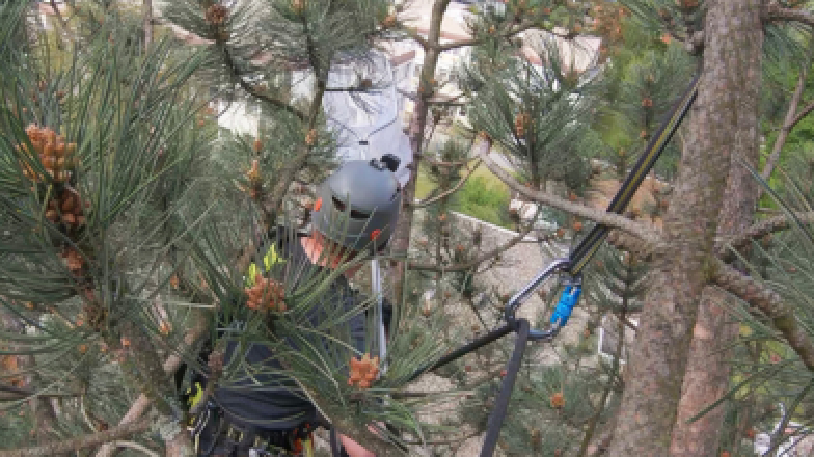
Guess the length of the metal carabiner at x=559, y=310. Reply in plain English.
around 13 cm
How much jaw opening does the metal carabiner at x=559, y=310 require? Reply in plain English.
8 cm
